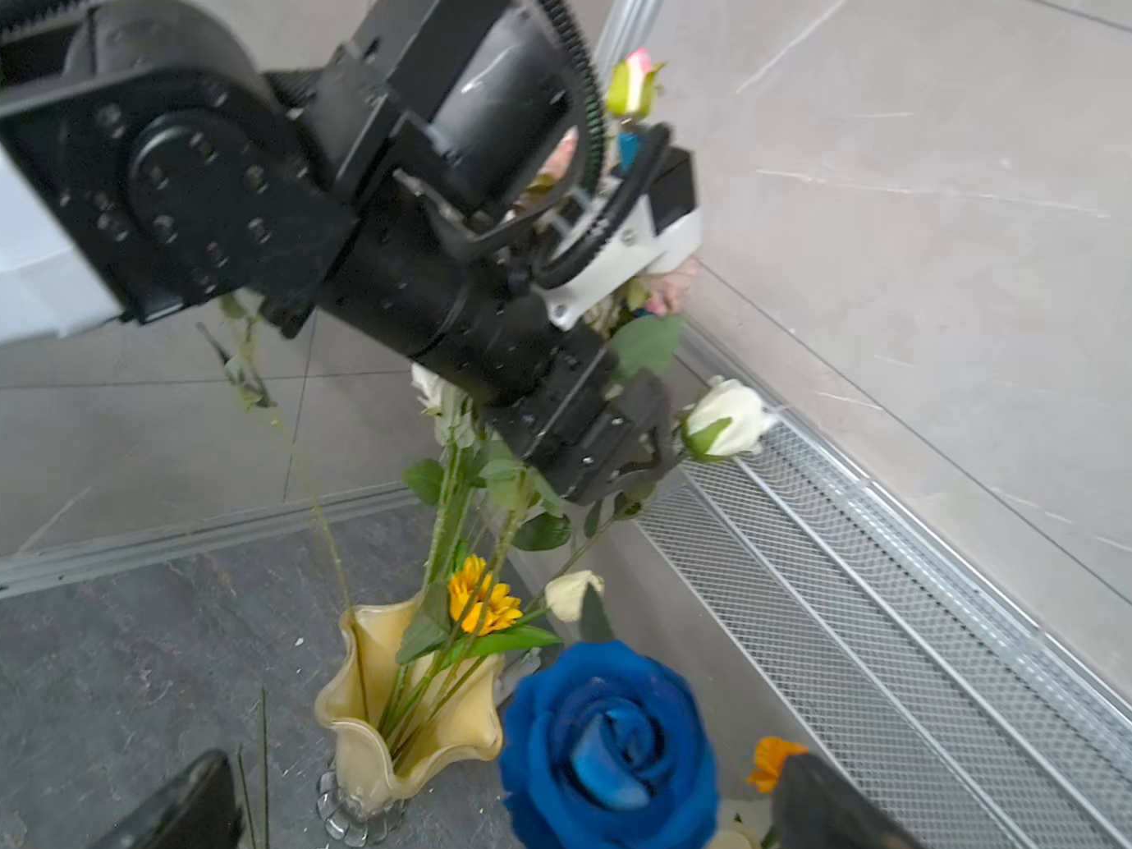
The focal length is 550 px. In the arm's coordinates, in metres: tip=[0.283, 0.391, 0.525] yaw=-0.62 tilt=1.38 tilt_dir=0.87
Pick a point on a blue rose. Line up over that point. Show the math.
Blue rose: pixel (611, 768)
Where the gripper would land: below the picture
Error right in the picture ~ 0.052 m
Error up in the picture ~ 0.032 m
Picture right, in the arm's axes = (cos(yaw), sin(yaw)) = (cos(-0.62), sin(-0.62)) = (0.814, -0.581)
Picture up, in the arm's axes = (-sin(yaw), cos(yaw)) = (0.581, 0.814)
Move = error right * picture right + error up * picture up = 0.052 * (0.814, -0.581) + 0.032 * (0.581, 0.814) = (0.061, -0.004) m
Goal = tip + move = (0.283, 0.391) + (0.061, -0.004) = (0.344, 0.387) m
Length of the move = sqrt(0.061**2 + (-0.004)**2) = 0.061 m
Lined up before the move (within 0.02 m)? 0.061 >= 0.02, so no
